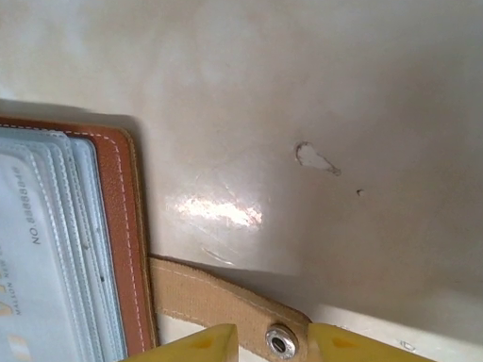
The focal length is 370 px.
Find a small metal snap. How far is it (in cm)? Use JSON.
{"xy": [282, 342], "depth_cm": 11.1}
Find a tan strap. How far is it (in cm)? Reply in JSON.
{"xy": [188, 293], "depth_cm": 11.6}
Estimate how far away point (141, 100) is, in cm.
9.9
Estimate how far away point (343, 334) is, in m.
0.082
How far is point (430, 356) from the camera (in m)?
0.102
